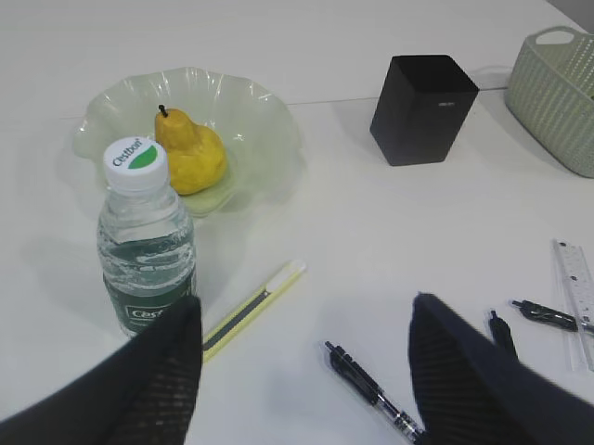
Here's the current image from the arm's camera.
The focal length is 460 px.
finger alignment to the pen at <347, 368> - 35 mm to the right, 172 mm down
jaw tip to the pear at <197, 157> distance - 333 mm
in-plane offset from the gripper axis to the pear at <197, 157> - 99 mm to the left, 36 mm down
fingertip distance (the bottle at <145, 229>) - 170 mm
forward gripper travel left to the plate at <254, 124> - 415 mm
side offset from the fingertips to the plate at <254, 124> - 54 mm to the left
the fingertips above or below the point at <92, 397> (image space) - above
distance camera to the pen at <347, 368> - 356 mm
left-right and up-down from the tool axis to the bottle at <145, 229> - 91 mm to the left, 33 mm down
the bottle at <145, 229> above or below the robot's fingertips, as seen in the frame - above
